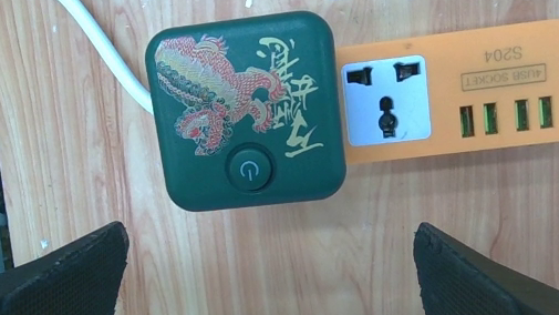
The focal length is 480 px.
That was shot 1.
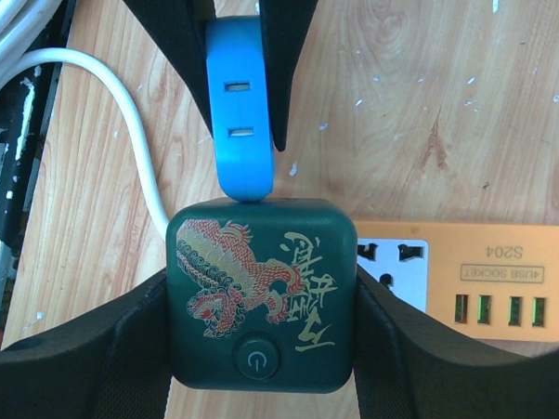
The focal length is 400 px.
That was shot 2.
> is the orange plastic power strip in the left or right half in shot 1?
right
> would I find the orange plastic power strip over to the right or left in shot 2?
right
